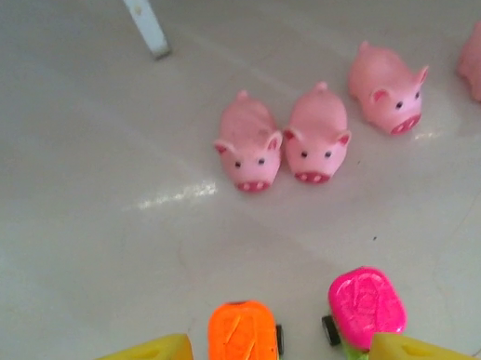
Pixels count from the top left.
To grasp the pink toy located at <383, 86>, the gripper must open about 4.1 centimeters.
The actual distance between the orange-topped car located at <246, 340> and the pink toy located at <383, 86> is close to 13.4 centimeters.
